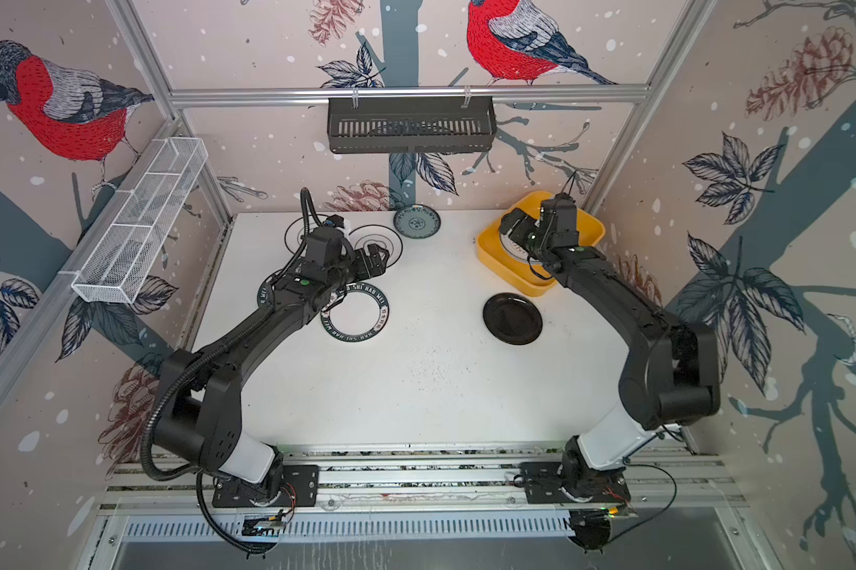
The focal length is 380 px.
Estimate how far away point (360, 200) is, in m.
1.234
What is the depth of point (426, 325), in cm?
97.9
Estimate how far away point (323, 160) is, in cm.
112.1
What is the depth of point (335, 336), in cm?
94.2
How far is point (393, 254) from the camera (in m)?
1.119
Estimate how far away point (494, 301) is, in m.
0.997
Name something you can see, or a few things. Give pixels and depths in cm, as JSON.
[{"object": "black round plate", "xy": [508, 317], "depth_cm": 118.2}, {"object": "small teal patterned plate", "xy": [413, 221], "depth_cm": 120.9}, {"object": "black hanging wire basket", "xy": [370, 125], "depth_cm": 107.8}]
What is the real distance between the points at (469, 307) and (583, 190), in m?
0.575
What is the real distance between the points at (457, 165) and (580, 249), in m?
0.554
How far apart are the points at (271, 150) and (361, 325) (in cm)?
56.2
